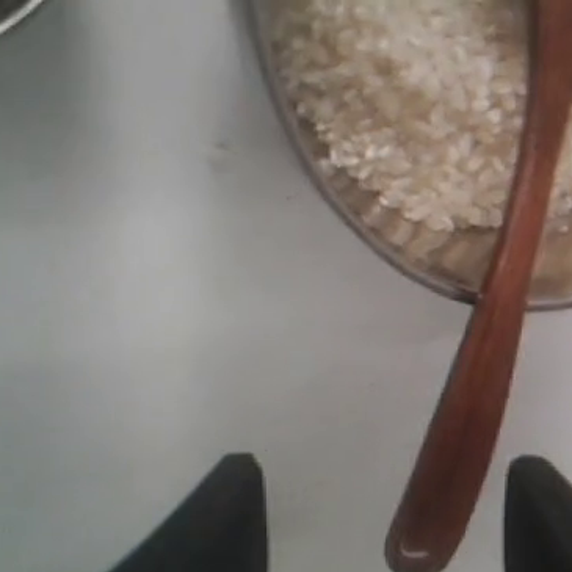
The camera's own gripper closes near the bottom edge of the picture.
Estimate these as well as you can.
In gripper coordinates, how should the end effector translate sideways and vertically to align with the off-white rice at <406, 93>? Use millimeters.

The alignment correction needed for the off-white rice at <406, 93> in gripper coordinates is 5 mm right and 65 mm up.

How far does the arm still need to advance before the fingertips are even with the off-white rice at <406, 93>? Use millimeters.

59 mm along the approach axis.

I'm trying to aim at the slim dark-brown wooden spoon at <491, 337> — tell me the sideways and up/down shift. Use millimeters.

Needs 21 mm right and 20 mm up to point at the slim dark-brown wooden spoon at <491, 337>.

